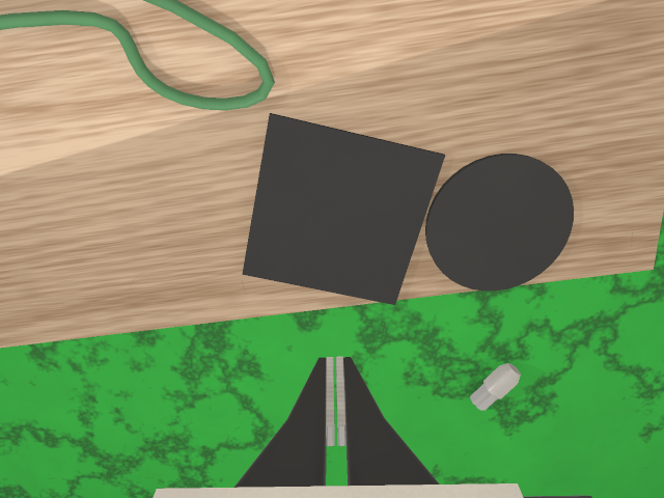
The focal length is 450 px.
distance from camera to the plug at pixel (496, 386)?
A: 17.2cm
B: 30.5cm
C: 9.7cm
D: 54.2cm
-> B: 30.5cm
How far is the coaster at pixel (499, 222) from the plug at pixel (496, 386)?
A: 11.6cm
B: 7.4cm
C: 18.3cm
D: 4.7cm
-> A: 11.6cm
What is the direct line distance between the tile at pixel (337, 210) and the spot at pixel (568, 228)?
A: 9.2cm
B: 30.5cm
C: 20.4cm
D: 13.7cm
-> D: 13.7cm
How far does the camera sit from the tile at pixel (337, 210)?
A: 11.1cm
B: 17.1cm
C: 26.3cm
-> C: 26.3cm
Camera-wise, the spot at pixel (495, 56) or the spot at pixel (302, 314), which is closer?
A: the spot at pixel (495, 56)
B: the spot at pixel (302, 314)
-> A: the spot at pixel (495, 56)
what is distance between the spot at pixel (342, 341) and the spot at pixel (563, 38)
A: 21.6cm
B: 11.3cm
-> A: 21.6cm
